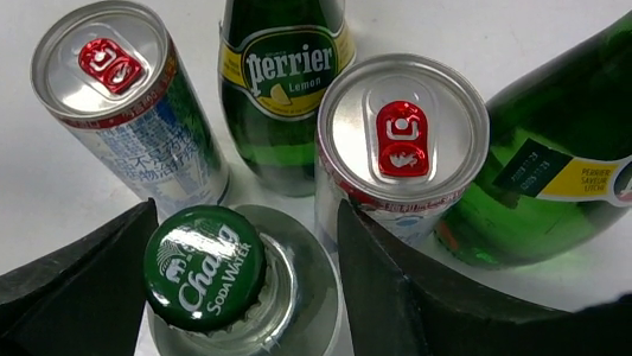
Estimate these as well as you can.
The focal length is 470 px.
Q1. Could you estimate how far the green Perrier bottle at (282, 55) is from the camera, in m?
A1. Close to 0.164 m.

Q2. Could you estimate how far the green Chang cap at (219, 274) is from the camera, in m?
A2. Close to 0.095 m.

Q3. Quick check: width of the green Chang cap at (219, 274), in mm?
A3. That'd be about 26 mm.

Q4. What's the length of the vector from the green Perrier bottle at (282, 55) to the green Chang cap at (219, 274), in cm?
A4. It's about 9.3 cm.

